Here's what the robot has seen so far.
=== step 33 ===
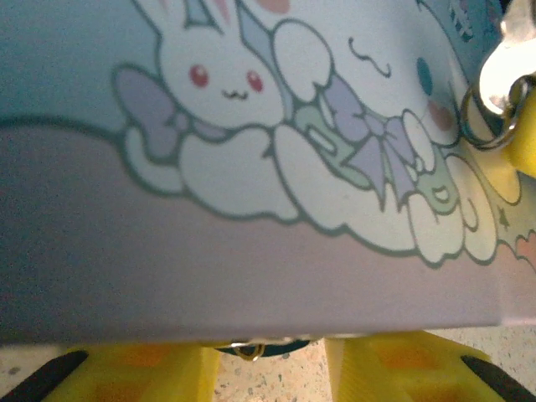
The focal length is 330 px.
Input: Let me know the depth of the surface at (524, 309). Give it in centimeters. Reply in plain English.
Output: Its depth is about 6.4 cm.
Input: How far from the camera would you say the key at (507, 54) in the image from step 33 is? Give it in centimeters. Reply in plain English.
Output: Maybe 5.3 cm.
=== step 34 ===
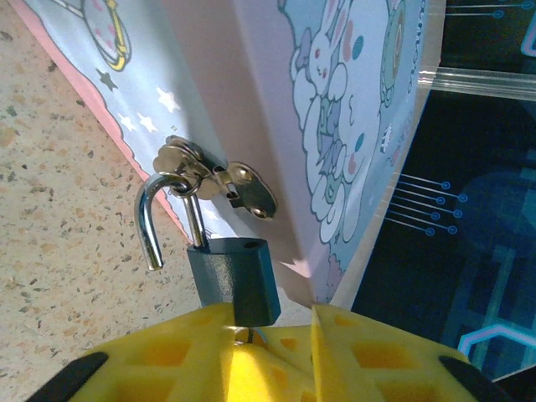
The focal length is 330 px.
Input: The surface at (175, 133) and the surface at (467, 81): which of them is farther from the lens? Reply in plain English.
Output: the surface at (467, 81)
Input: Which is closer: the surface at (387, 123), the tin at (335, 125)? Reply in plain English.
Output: Looks like the tin at (335, 125).
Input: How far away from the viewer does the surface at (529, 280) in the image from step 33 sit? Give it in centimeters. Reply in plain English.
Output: 6.9 cm.
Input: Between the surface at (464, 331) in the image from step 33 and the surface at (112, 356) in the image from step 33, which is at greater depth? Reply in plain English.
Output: The surface at (464, 331) in the image from step 33 is further.
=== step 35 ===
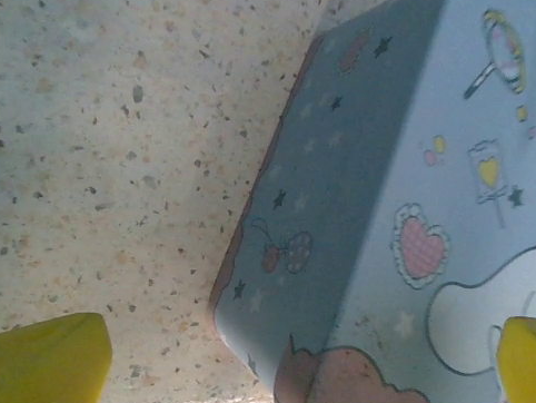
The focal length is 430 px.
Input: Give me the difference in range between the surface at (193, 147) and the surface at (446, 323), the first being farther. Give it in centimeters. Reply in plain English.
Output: Close to 4.9 cm.
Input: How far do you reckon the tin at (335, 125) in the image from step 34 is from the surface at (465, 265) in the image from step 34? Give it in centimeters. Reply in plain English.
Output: About 69.4 cm.
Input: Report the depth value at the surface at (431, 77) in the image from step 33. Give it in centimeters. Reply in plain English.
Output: Its depth is about 6.2 cm.
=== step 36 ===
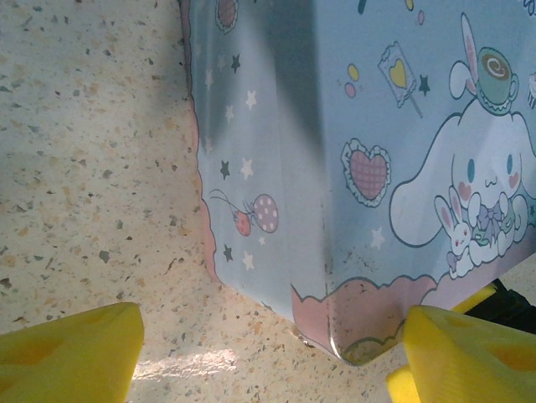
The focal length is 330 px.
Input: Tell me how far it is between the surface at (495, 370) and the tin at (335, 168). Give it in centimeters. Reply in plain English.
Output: Straight line: 4.8 cm.
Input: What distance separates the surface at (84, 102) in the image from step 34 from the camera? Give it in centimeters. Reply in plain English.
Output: That's 10.4 cm.
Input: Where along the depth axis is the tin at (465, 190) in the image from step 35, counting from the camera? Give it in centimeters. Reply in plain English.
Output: Somewhere near 10.0 cm.
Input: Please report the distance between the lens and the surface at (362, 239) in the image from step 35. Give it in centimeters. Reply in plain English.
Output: Estimated at 9.1 cm.
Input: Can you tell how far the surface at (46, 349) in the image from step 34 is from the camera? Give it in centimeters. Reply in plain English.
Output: The camera is 11.8 cm from the surface at (46, 349) in the image from step 34.
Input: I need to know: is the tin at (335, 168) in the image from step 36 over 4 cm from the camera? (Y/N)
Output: Y
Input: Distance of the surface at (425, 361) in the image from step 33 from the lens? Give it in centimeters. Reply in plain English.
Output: Looks like 6.2 cm.
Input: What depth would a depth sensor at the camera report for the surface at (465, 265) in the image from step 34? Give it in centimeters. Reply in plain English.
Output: Close to 65.0 cm.
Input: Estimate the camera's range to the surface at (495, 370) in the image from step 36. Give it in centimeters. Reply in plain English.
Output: Close to 5.8 cm.
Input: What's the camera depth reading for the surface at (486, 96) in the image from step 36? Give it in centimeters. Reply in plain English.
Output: 11.3 cm or so.
